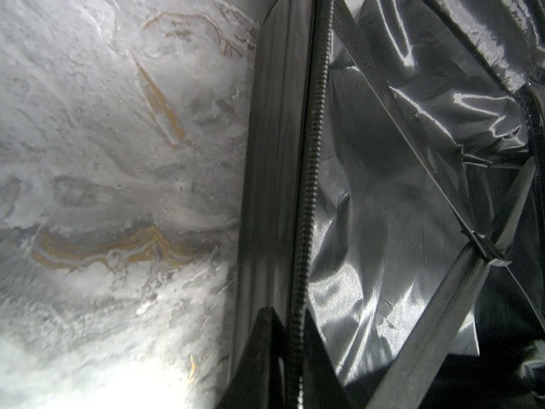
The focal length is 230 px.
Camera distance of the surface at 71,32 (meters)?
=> 0.124 m.
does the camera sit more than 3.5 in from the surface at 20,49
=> Yes.
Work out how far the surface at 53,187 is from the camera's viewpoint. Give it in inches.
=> 4.7 in.
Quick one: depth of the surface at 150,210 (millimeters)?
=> 139 mm.
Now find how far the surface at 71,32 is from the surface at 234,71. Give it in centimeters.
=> 8.9 cm.
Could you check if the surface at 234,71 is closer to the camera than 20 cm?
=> Yes.
